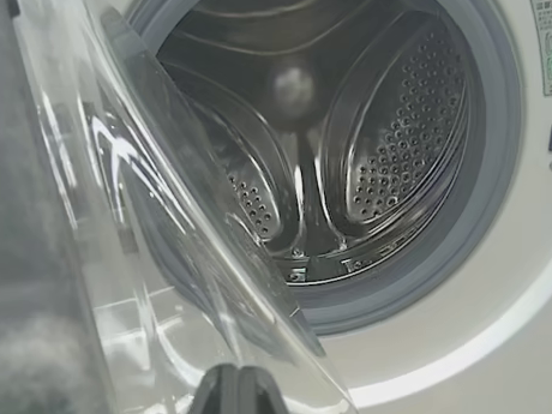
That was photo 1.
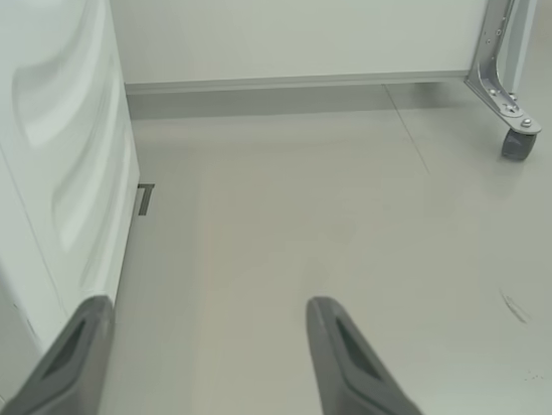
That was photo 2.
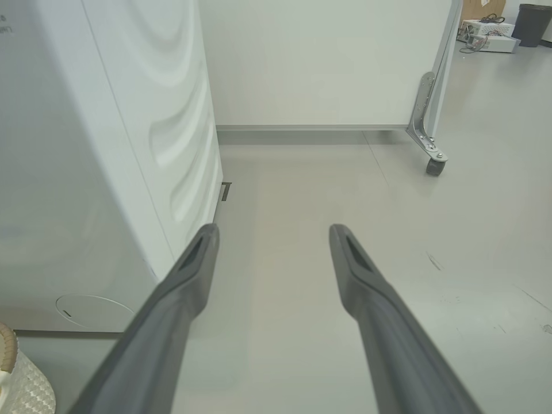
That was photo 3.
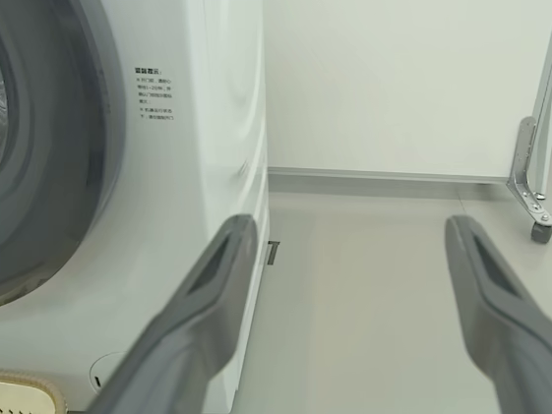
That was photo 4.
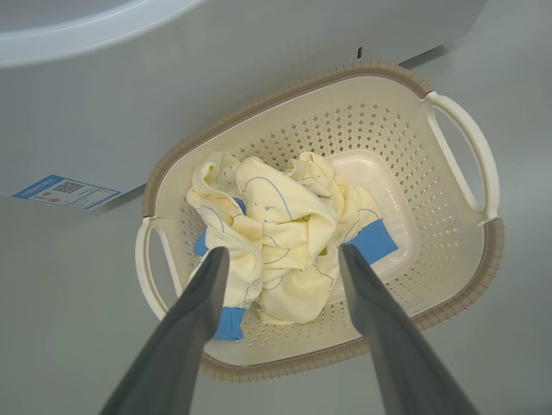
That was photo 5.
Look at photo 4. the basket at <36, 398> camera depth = 53.0 cm.
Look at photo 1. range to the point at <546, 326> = 53.1 cm.
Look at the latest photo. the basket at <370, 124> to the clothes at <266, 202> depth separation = 4.6 cm.
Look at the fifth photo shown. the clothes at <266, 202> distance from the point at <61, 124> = 19.8 cm.
